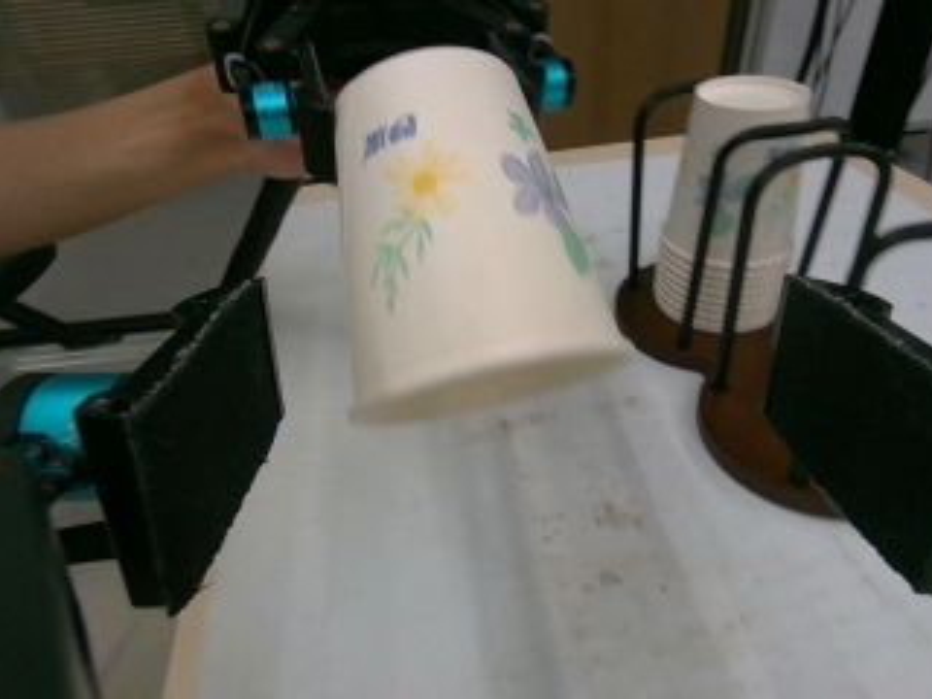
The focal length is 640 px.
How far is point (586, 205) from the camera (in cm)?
52.1
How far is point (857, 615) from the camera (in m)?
0.23
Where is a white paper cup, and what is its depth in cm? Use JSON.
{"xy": [482, 321], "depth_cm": 12.4}
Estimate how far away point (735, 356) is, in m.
0.34
